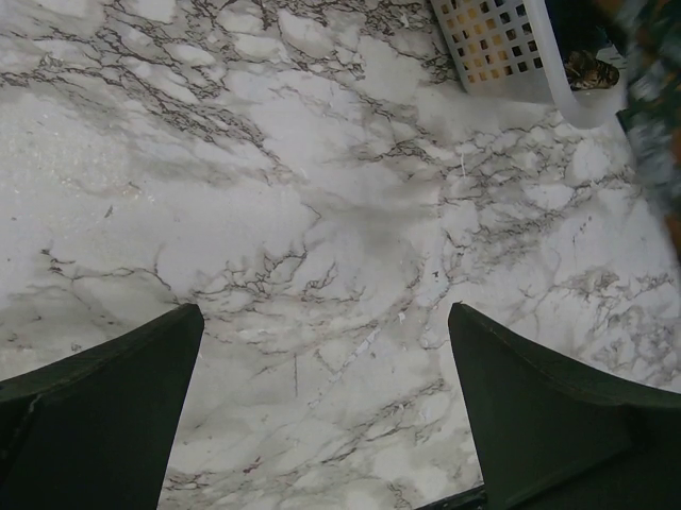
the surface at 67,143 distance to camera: 212mm
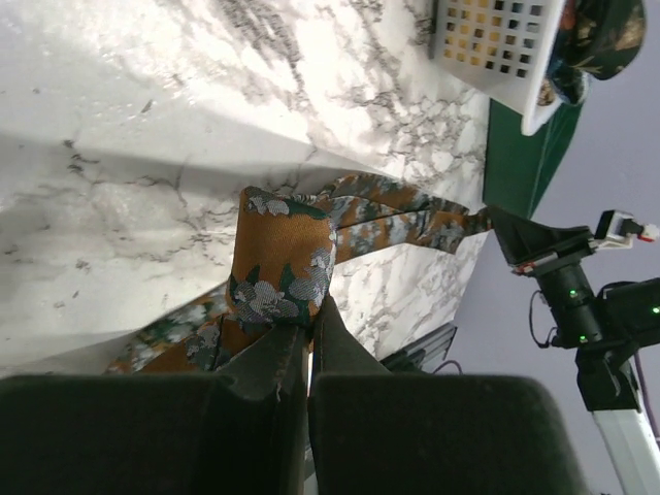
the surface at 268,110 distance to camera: 233mm
